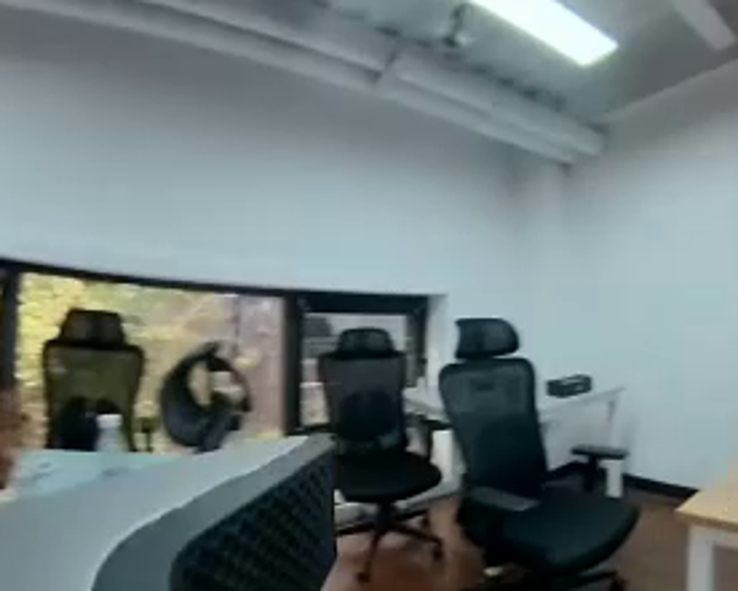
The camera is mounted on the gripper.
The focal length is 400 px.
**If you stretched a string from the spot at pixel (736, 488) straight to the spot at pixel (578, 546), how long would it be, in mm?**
568

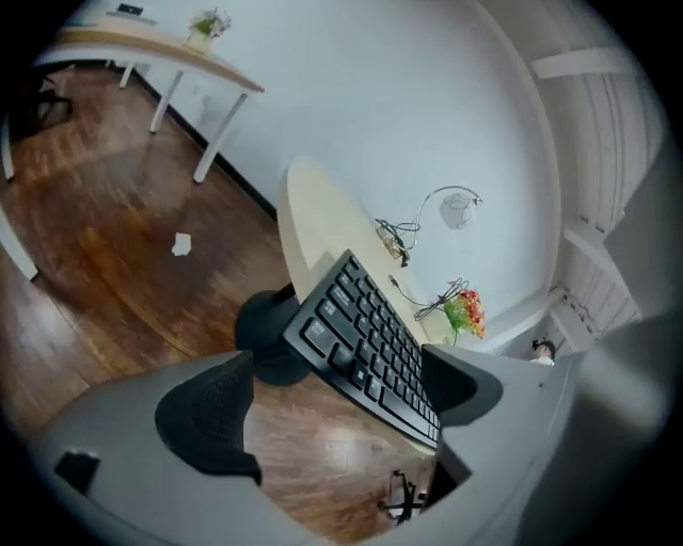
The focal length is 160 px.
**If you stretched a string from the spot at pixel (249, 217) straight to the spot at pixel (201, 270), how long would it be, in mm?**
641

